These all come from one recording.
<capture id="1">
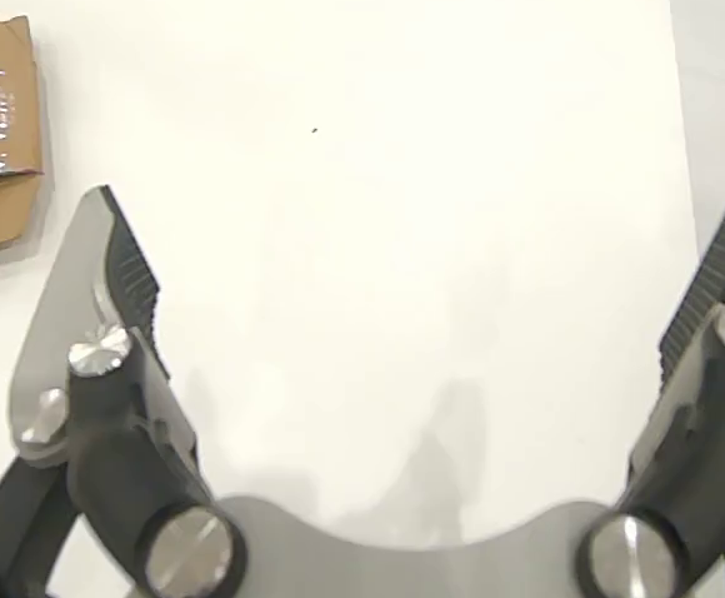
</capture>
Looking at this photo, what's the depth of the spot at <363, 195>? About 336 mm.
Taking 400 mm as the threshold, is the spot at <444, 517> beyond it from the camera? No.
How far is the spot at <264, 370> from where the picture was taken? About 291 mm.
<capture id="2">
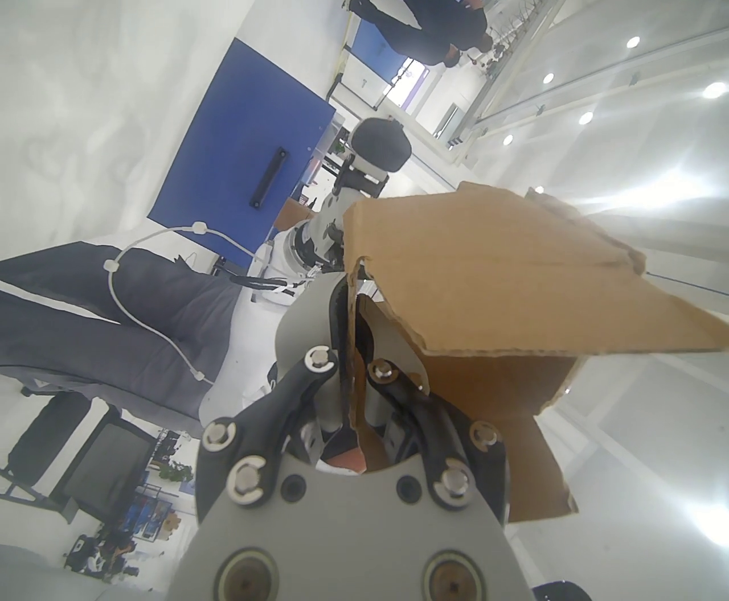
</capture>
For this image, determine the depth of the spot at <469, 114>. About 5825 mm.
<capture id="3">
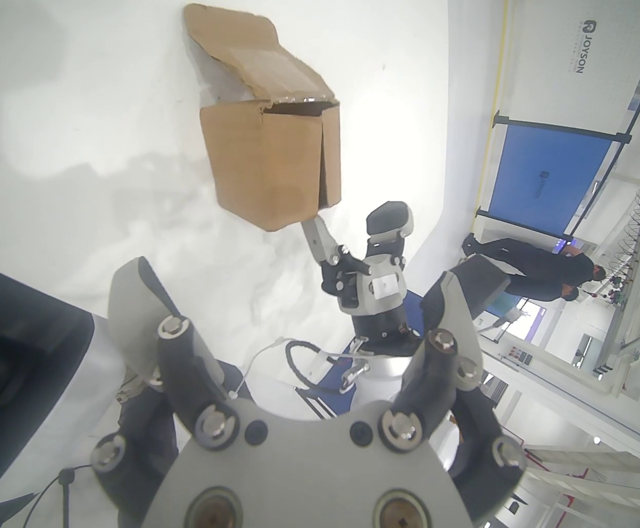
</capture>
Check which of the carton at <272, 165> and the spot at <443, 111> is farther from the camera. The spot at <443, 111>.
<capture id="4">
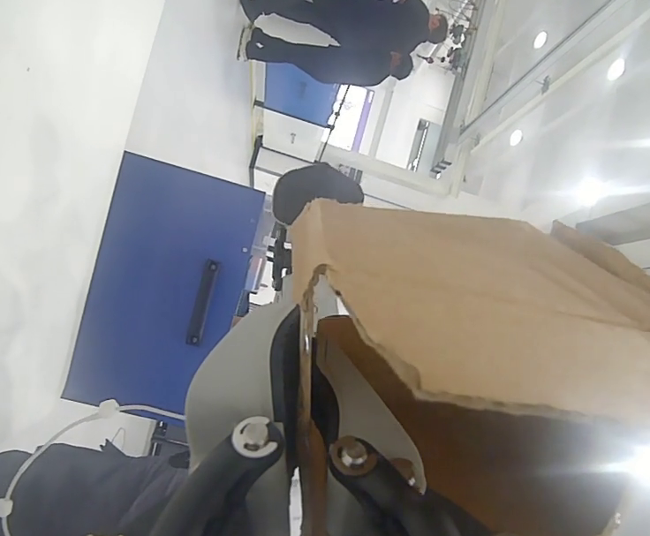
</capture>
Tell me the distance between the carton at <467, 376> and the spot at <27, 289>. About 458 mm.
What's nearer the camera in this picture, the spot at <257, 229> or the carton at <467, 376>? The carton at <467, 376>.
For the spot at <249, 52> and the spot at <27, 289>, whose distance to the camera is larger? The spot at <249, 52>.
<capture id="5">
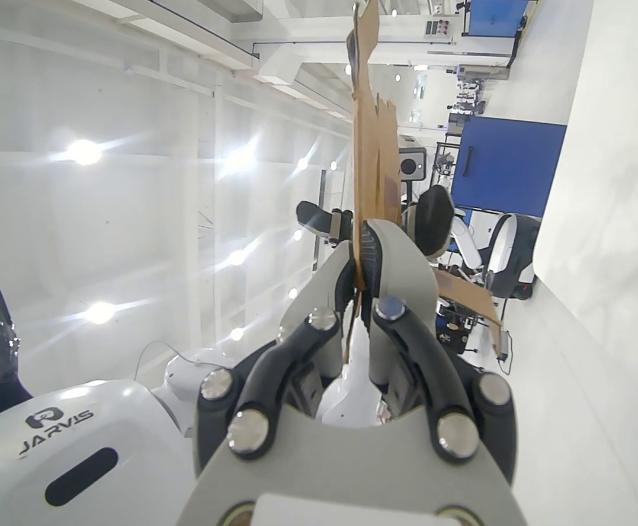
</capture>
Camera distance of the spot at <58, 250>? About 3220 mm.
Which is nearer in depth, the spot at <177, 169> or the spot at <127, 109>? The spot at <127, 109>.
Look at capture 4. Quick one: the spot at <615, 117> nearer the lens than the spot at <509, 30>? Yes.
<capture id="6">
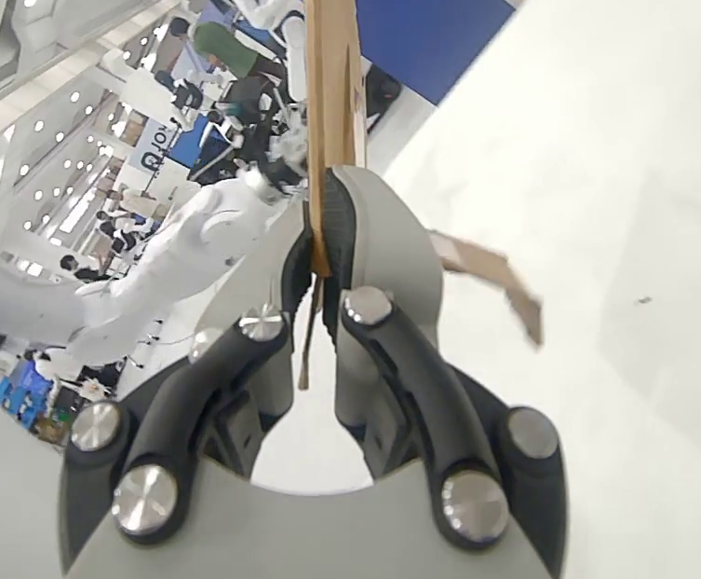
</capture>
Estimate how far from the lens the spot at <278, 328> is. About 85 mm.
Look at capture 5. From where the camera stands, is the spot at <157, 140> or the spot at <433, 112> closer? The spot at <157, 140>.
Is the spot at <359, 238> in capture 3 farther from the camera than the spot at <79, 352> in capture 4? No.
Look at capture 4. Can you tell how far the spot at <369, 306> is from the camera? About 89 mm.
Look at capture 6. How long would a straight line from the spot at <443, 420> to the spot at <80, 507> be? About 55 mm.
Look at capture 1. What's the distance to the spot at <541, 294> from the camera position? About 327 mm.
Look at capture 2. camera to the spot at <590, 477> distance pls About 3599 mm.
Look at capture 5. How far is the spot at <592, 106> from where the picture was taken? About 362 mm.
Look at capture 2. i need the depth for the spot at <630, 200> About 3690 mm.
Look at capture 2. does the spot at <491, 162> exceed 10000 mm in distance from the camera No.
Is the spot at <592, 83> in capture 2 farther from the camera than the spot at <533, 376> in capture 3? No.
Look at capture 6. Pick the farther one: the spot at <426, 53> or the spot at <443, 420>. The spot at <426, 53>.
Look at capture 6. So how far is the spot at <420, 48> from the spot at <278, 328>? About 1585 mm.
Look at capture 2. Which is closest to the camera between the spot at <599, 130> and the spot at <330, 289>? The spot at <330, 289>.
